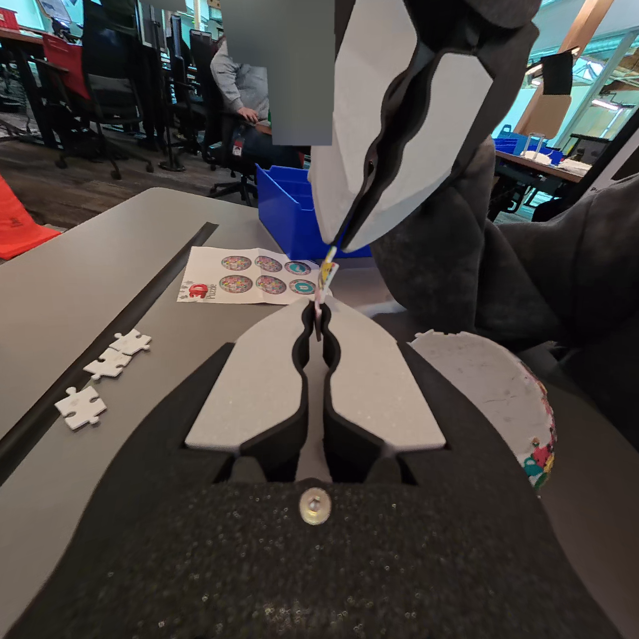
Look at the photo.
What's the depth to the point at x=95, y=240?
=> ~15.5 inches
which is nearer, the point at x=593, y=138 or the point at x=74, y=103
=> The point at x=74, y=103
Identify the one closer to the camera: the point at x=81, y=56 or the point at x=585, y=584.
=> The point at x=585, y=584
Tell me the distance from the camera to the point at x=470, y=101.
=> ~4.2 inches
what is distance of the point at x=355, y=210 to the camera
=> ~4.3 inches
